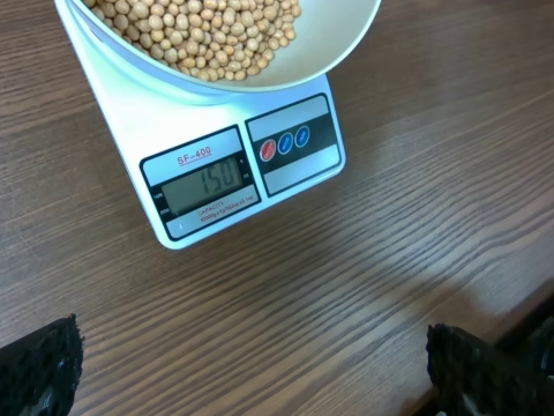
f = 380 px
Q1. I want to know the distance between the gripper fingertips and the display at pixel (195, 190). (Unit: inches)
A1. The distance separating the display at pixel (195, 190) from the fingertips is 6.2 inches.

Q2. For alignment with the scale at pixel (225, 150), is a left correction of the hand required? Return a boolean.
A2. True

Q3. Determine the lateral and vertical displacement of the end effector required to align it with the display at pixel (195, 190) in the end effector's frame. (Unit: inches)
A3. The in-plane displacement from the gripper axis to the display at pixel (195, 190) amounts to 1.7 inches to the left and 0.9 inches down.

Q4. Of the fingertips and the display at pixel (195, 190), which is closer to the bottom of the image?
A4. The fingertips are nearer the bottom of the image than the display at pixel (195, 190).

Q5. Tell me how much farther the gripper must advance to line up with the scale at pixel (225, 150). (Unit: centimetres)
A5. Counting only the direction the gripper points, the scale at pixel (225, 150) is ahead of the jaw tips by 16.4 centimetres.

